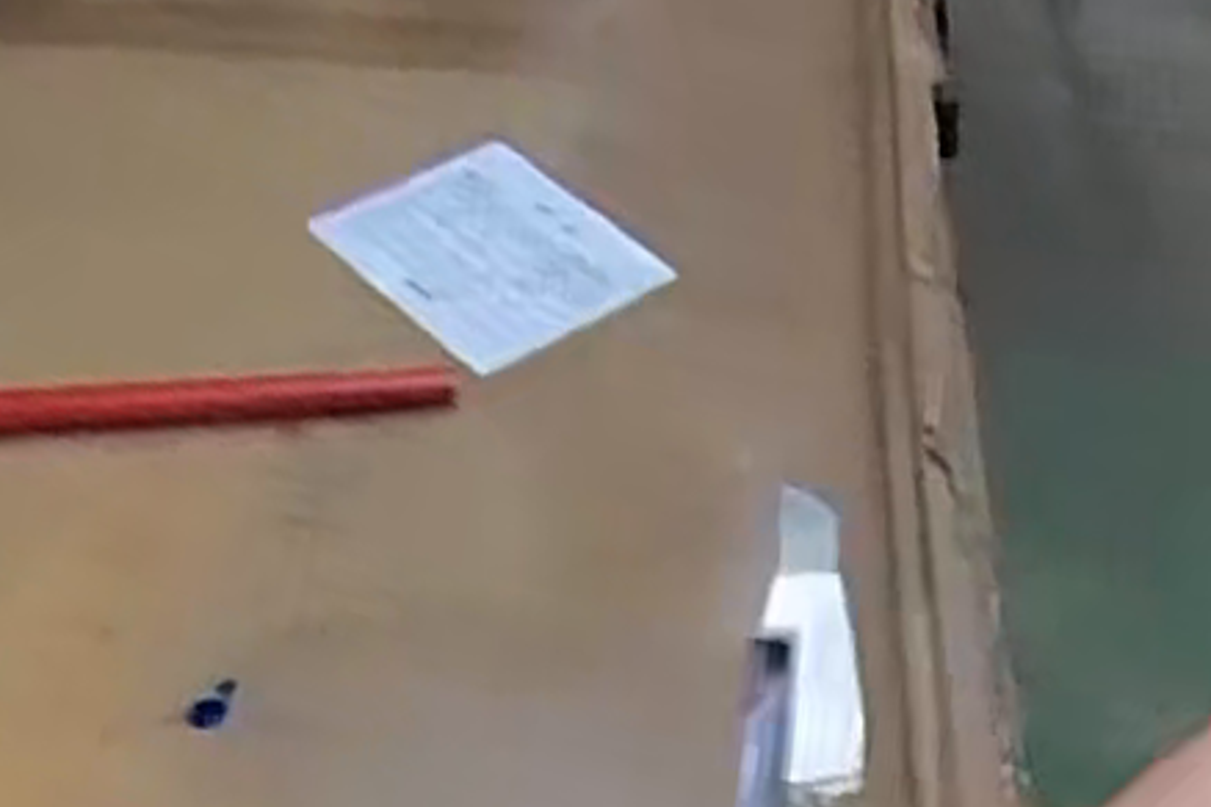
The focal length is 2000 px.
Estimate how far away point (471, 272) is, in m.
0.716
